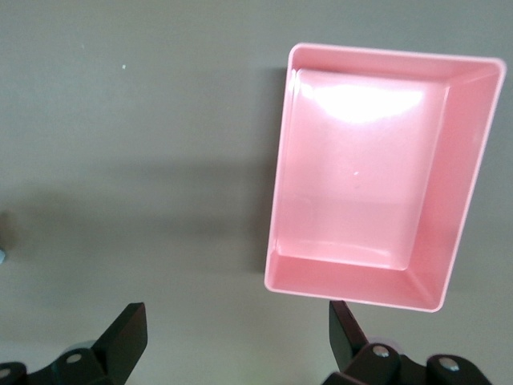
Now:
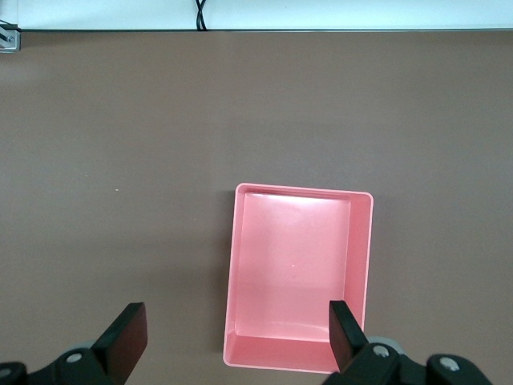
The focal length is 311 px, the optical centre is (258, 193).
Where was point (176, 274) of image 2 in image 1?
[206, 181]
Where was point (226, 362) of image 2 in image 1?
[268, 287]
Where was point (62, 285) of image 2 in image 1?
[73, 190]
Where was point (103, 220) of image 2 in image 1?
[112, 111]
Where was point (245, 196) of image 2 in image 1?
[297, 76]
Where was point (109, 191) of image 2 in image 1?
[115, 70]
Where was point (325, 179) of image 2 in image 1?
[415, 50]
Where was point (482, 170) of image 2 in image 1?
out of view
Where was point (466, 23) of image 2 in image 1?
out of view
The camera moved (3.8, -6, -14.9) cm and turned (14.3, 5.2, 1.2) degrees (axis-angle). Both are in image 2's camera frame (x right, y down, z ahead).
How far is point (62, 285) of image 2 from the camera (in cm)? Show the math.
In image 1: (73, 190)
Lens distortion: small
With the camera's turn undone = (73, 190) rotated by (-14.3, -5.2, -1.2) degrees = (26, 276)
Disparity in x = 26 - 62 = -36 px
Pixels from centre = 26 - 258 = -232 px
Depth = (focal length × move right - pixels from centre × move ahead) / disparity = (311 × 3.8 - (-232) × (-14.9)) / (-36) = (1181.8 - 3456.8) / (-36) = -2275 / (-36) = 63.2 cm
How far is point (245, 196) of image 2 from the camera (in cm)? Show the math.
In image 1: (297, 76)
Lens distortion: small
With the camera's turn undone = (297, 76) rotated by (-14.3, -5.2, -1.2) degrees = (265, 159)
Disparity in y = 159 - 196 = -37 px
Pixels from centre = 159 - 193 = -34 px
Depth = (focal length × move down - pixels from centre × move ahead) / disparity = (311 × (-6) - (-34) × (-14.9)) / (-37) = (-1866 - 506.6) / (-37) = -2372.6 / (-37) = 64.1 cm
